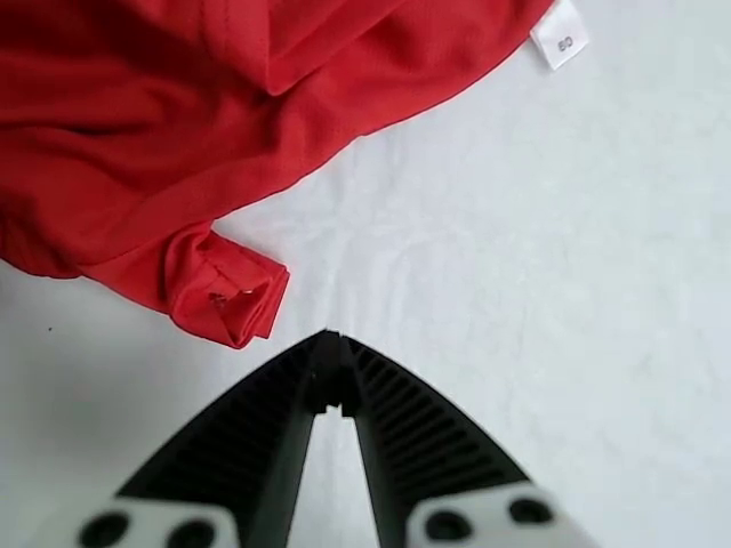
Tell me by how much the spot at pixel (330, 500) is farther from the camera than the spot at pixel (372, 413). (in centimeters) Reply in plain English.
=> 12.7 centimetres more distance.
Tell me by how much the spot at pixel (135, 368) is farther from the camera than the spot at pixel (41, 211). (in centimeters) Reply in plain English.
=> 6.3 centimetres more distance.
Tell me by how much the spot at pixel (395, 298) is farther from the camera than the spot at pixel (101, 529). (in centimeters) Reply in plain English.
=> 12.2 centimetres more distance.
